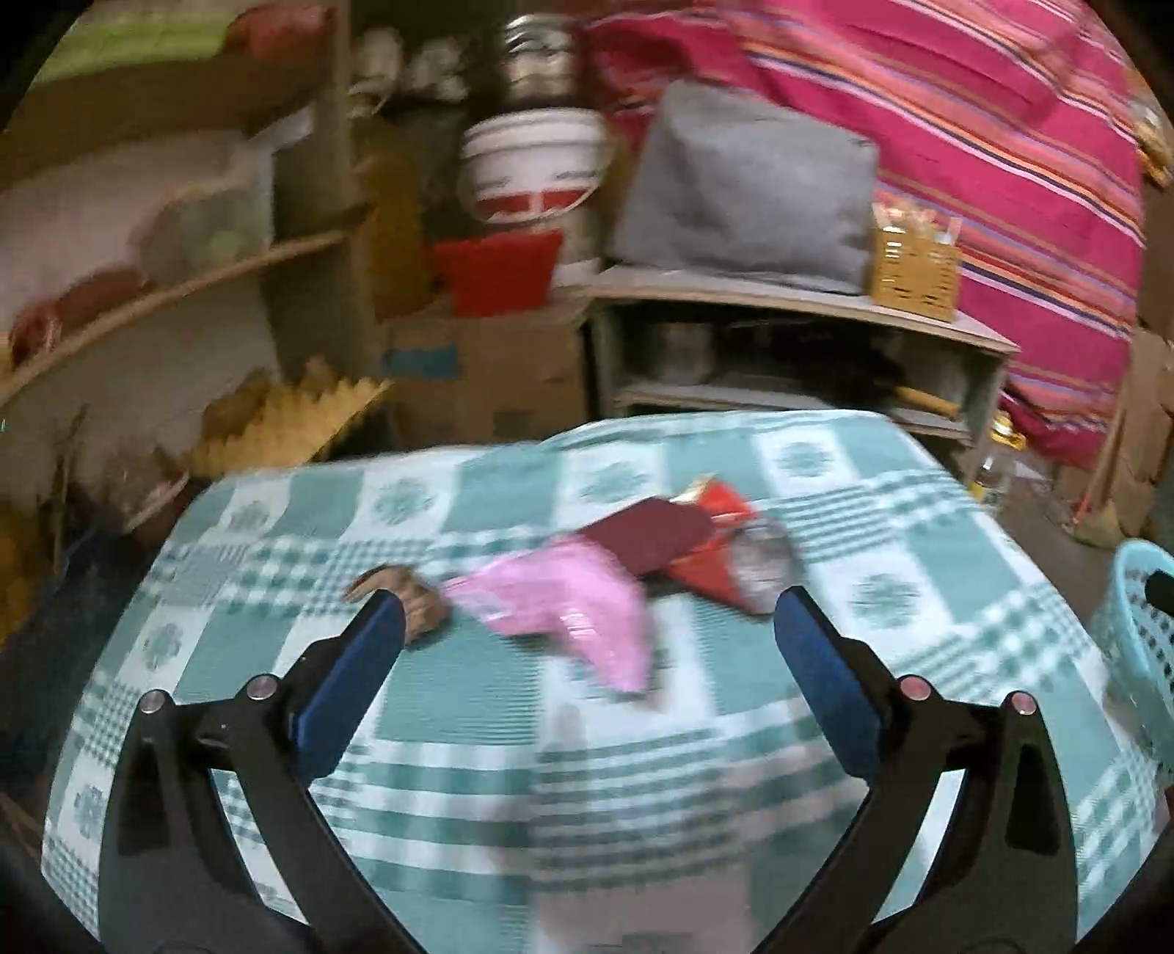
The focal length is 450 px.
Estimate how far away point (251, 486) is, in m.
0.351
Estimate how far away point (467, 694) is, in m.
0.195
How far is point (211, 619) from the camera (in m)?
0.222
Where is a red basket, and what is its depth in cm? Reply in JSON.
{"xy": [503, 273], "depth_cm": 65.7}
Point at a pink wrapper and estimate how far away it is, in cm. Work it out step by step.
Pixel: (569, 591)
Edges: (547, 633), (591, 542)
Span in the image = √((591 − 547)² + (633 − 542)²) = 101 px
Actual span ≈ 4.4 cm
Distance from the camera = focal length × actual span ÷ span in the image = 450 × 4.4 ÷ 101 = 19.6 cm
